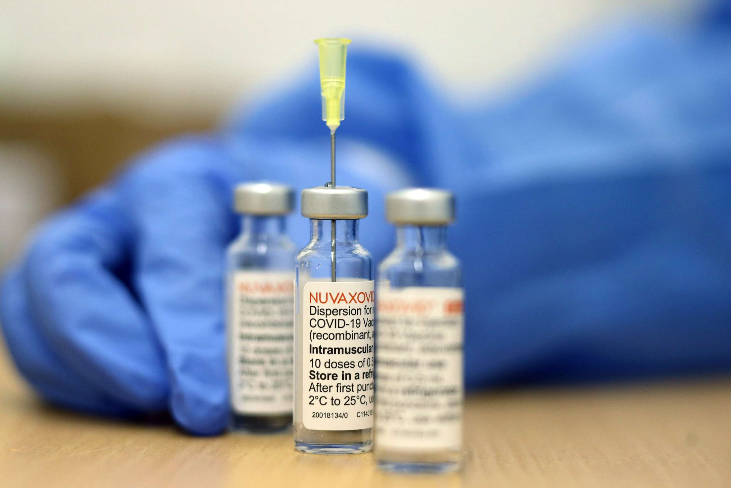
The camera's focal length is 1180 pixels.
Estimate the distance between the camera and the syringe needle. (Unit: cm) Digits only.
24.3
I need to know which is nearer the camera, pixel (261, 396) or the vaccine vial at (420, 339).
vaccine vial at (420, 339)
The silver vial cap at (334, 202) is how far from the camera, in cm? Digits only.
23.6
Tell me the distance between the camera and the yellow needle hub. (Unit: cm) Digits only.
23.9
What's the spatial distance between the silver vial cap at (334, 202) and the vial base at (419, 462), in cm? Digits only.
5.3
